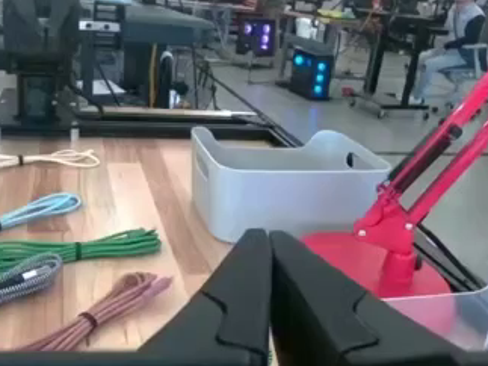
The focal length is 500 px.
Q: Give the lateral move that would center the gripper on the white bin seen at (299, 191). Give it in centimetres. Round it. Count right as positive.
A: 6
Q: Along the approach axis only, how far from the fingertips to the white bin seen at (299, 191)? Give it in centimetres. Round it.
A: 34
